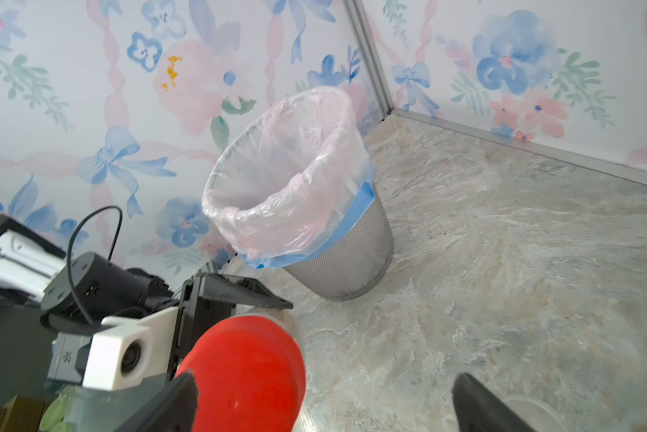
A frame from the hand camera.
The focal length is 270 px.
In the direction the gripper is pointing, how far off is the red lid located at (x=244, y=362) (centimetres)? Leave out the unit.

3.2

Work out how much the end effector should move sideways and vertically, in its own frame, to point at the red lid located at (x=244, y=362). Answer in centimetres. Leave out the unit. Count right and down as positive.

(-4.3, 2.7)

